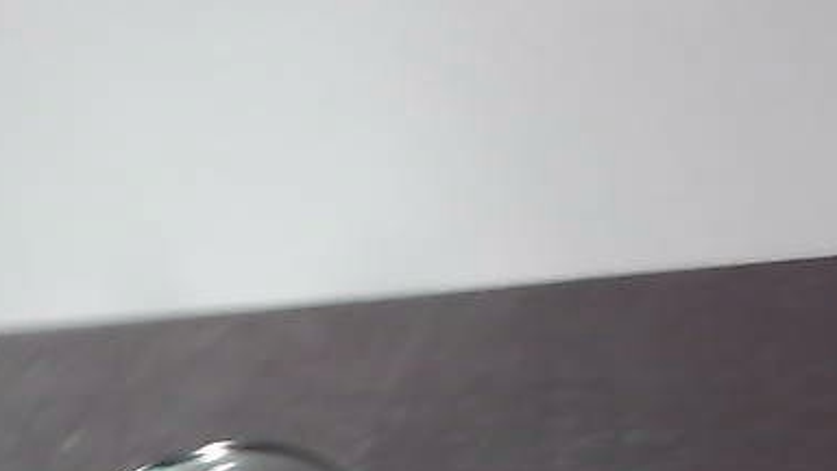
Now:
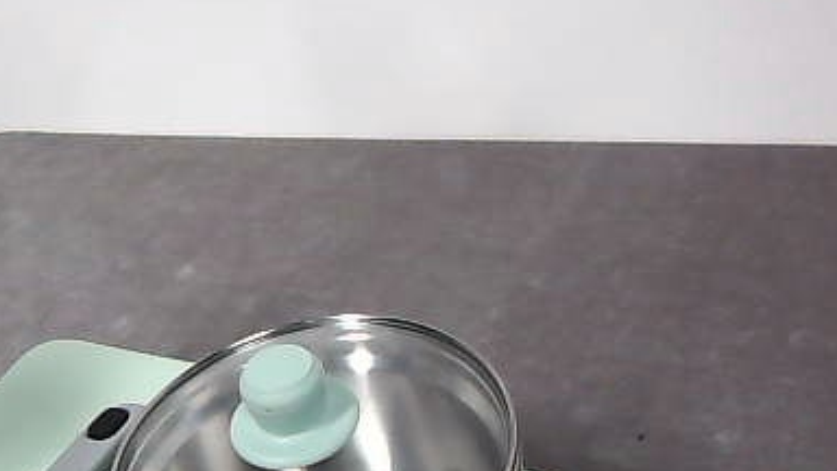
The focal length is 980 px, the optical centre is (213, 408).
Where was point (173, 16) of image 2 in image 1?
[38, 215]
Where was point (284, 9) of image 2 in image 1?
[140, 201]
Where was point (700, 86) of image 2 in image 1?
[513, 234]
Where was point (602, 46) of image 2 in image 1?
[424, 208]
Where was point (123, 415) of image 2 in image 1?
out of view
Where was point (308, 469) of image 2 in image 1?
out of view
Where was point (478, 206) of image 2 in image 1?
[337, 356]
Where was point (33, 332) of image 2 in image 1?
out of view
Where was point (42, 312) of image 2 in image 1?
out of view
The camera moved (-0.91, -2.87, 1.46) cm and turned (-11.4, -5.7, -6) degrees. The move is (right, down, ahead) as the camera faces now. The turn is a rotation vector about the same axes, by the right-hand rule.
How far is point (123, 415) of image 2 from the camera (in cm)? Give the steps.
Match in image 1: out of view, so can't triangulate
Depth by eye ~ 45.4 cm
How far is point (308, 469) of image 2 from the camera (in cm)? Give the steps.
Match in image 1: out of view, so can't triangulate
Depth by eye ~ 37.0 cm
